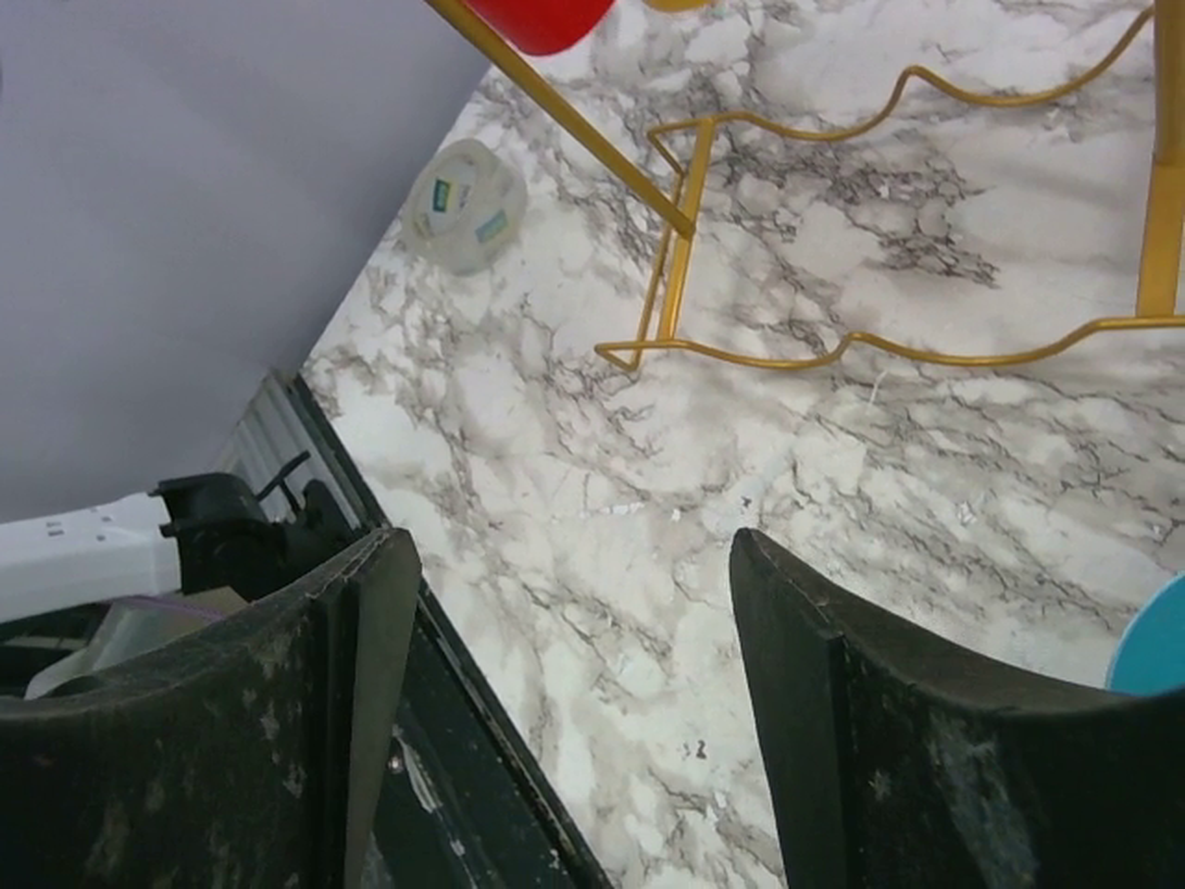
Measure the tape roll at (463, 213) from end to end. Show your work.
Actual size ≈ 10.2 cm
Edges: (426, 258), (501, 162)
Size in pixels = sqrt((501 - 426)^2 + (258 - 162)^2) = 122 px
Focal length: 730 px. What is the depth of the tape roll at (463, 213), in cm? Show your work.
Depth = focal length * actual size / size in pixels = 730 * 10.2 / 122 = 61.0 cm
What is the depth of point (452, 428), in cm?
59.4
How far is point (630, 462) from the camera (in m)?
0.474
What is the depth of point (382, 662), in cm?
12.1
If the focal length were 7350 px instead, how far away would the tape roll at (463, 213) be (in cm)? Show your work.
Depth = focal length * actual size / size in pixels = 7350 * 10.2 / 122 = 614.5 cm
